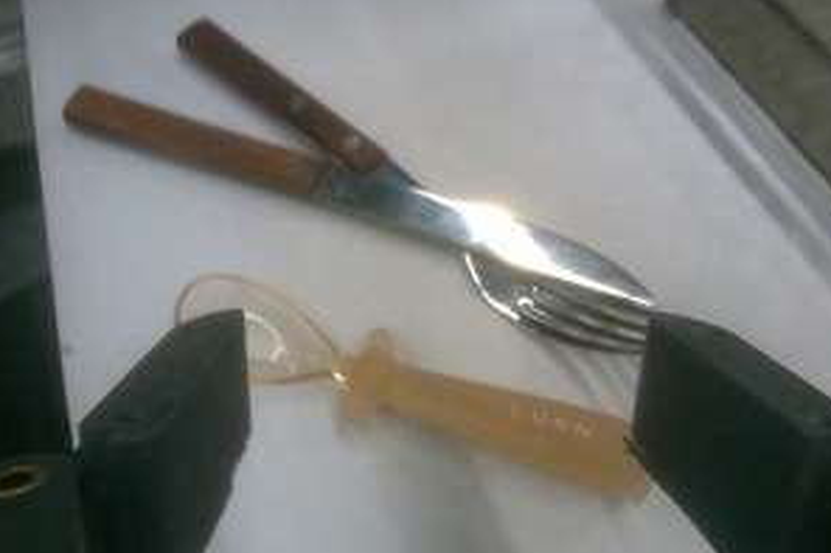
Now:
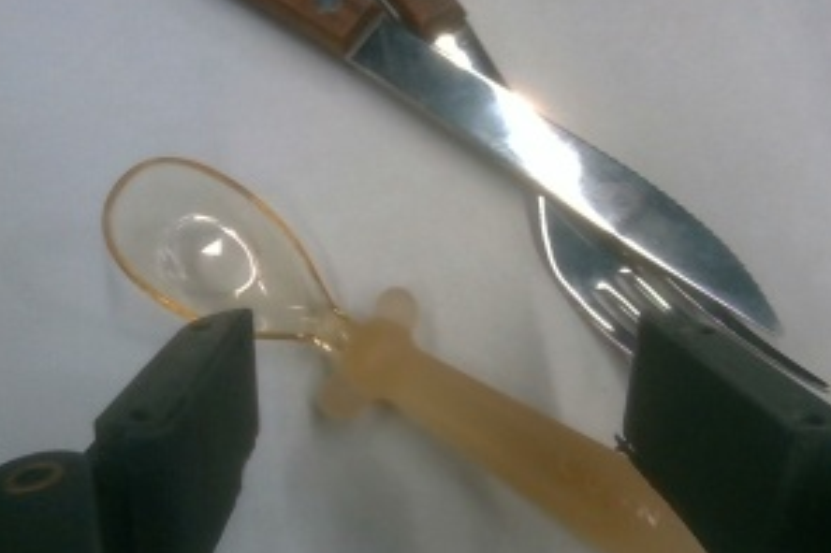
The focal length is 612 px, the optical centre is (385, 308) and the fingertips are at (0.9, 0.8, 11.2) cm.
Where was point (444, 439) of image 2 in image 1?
[431, 420]
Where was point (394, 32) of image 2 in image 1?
[342, 173]
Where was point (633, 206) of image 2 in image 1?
[530, 244]
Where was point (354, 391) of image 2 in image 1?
[360, 403]
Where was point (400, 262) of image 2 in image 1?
[377, 316]
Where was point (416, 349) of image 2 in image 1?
[399, 364]
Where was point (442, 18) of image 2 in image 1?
[372, 159]
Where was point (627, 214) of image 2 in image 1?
[528, 250]
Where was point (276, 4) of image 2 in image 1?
[262, 174]
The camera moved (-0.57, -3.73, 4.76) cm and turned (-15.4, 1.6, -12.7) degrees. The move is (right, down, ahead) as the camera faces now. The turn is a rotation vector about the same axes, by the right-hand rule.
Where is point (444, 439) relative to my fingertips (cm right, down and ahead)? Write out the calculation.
Match in image 1: (431, 420)
Lens distortion: small
With the camera's turn undone = (431, 420) rotated by (15.4, -1.6, 12.7) degrees = (406, 261)
Shift in y = 261 − 439 = -178 px
Pixels from centre = 261 − 308 = -47 px
Depth = (focal length × move down − pixels from centre × move ahead) ÷ shift = (612 × (-3.73) − (-47) × 4.76) ÷ (-178) = (-2282.76 − (-223.72)) ÷ (-178) = -2059.04 ÷ (-178) = 11.6 cm
Right of the camera = (x − centre x) × depth ÷ focal length = (444 − 385) × 11.6 ÷ 612 = 1.1 cm
Down from the camera = (y − centre y) × depth ÷ focal length = (439 − 308) × 11.6 ÷ 612 = 2.5 cm
Offset = (right, down, depth) − fingertips = (1.1, 2.5, 11.6) − (0.9, 0.8, 11.2) = (0.2, 1.7, 0.4) cm
Between the fingers? maybe
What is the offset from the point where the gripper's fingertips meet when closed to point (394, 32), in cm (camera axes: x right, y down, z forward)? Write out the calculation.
Match in image 1: (342, 173)
Lens distortion: small
With the camera's turn undone = (342, 173) rotated by (15.4, -1.6, 12.7) degrees = (373, -23)
Shift in y = -23 − 32 = -55 px
Pixels from centre = -23 − 308 = -331 px
Depth = (focal length × move down − pixels from centre × move ahead) ÷ shift = (612 × (-3.73) − (-331) × 4.76) ÷ (-55) = (-2282.76 − (-1575.56)) ÷ (-55) = -707.2 ÷ (-55) = 12.9 cm
Right of the camera = (x − centre x) × depth ÷ focal length = (394 − 385) × 12.9 ÷ 612 = 0.2 cm
Down from the camera = (y − centre y) × depth ÷ focal length = (32 − 308) × 12.9 ÷ 612 = -5.8 cm
Offset = (right, down, depth) − fingertips = (0.2, -5.8, 12.9) − (0.9, 0.8, 11.2) = (-0.7, -6.6, 1.7) cm
Between the fingers? no
